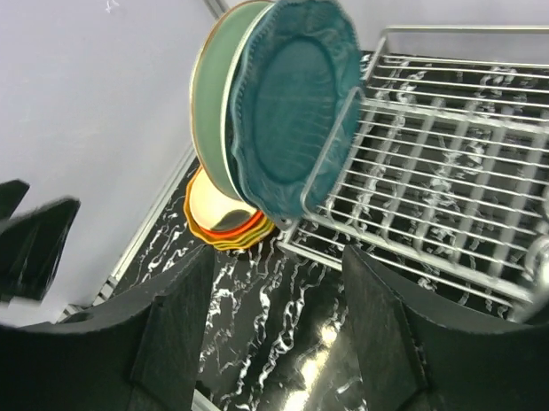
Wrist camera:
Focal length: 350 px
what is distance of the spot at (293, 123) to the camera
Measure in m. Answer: roughly 0.327 m
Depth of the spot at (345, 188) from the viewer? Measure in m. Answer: roughly 0.591 m
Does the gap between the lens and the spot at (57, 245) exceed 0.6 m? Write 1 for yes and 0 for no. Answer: 0
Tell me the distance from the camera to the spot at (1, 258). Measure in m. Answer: roughly 0.251 m
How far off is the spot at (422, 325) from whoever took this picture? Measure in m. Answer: roughly 0.067 m
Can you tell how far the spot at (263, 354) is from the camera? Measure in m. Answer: roughly 0.531 m
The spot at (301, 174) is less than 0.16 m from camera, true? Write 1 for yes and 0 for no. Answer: 0
